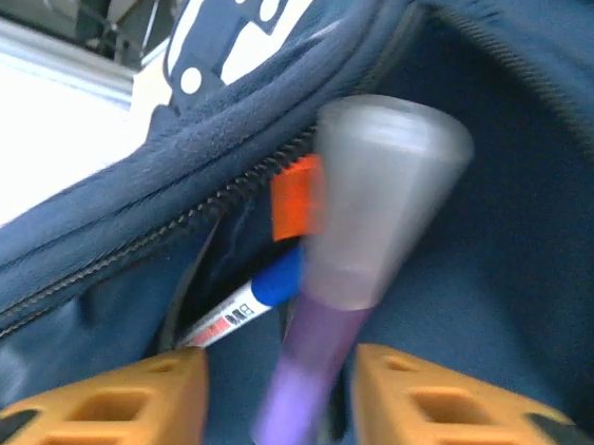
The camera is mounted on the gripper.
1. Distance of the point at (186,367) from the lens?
approximately 7.8 cm
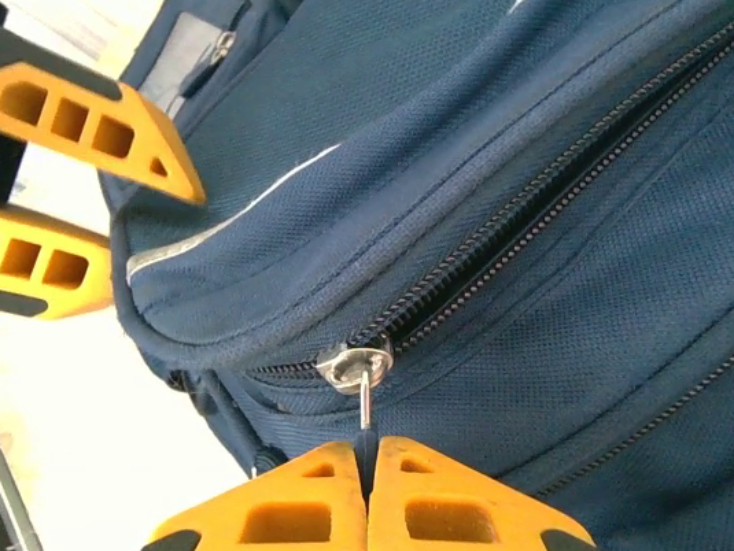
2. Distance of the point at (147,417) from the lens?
approximately 34.4 cm
